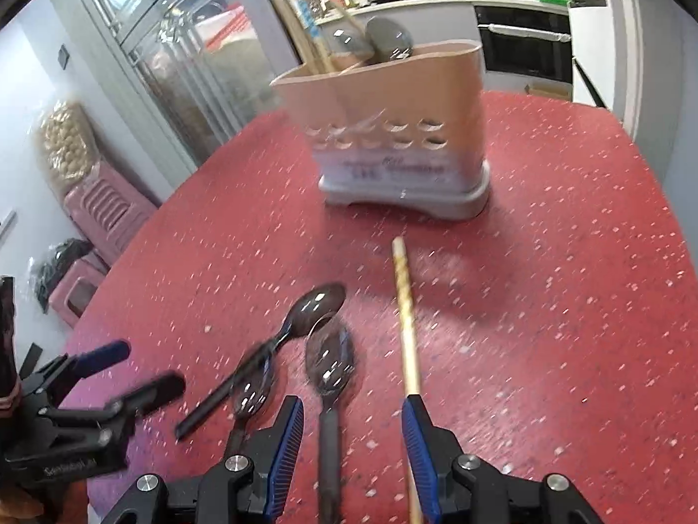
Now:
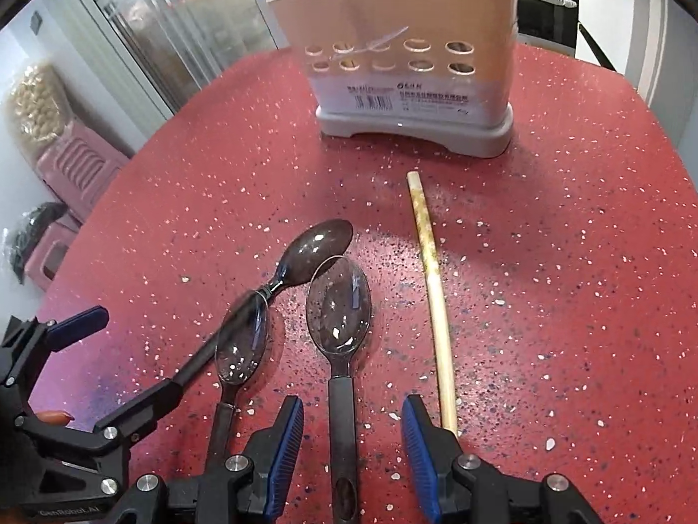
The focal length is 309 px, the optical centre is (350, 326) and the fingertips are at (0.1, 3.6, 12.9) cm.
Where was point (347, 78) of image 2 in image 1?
[342, 154]
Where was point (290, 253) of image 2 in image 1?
[294, 311]
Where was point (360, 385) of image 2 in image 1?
[344, 419]
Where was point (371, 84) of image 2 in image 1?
[362, 159]
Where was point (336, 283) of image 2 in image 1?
[331, 335]
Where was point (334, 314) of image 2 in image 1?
[327, 360]
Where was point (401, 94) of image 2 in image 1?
[388, 167]
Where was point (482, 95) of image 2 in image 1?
[455, 164]
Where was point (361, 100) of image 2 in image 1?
[355, 172]
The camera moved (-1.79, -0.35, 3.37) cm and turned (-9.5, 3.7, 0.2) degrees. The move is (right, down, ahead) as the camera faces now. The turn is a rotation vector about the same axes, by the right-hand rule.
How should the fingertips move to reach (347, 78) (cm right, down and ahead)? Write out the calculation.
Match in image 1: (342, 154)
Lens distortion: significant, but it mostly cancels in the depth
With the camera's turn undone = (342, 154) rotated by (9.5, -3.7, -0.2) degrees = (319, 78)
Disparity in x = 319 - 347 = -28 px
Pixels from centre = 319 - 350 = -31 px
Depth = (focal length * move right - pixels from centre * move ahead) / disparity = (309 * (-1.79) - (-31) * 3.37) / (-28) = (-553.11 - (-104.47)) / (-28) = -448.64 / (-28) = 16.0 cm
Right of the camera ≈ -0.2 cm
Down from the camera ≈ -17.0 cm
Offset = (right, down, depth) - fingertips = (-0.2, -17.0, 16.0) - (0.1, 3.6, 12.9) = (-0.3, -20.6, 3.1) cm
Between the fingers? no
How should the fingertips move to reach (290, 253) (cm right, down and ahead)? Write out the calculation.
Match in image 1: (294, 311)
Lens distortion: too large to triangulate
Estimated depth ≈ 17.1 cm
Right of the camera ≈ -3.4 cm
Down from the camera ≈ -4.2 cm
Offset = (right, down, depth) - fingertips = (-3.4, -4.2, 17.1) - (0.1, 3.6, 12.9) = (-3.5, -7.8, 4.2) cm
Between the fingers? no
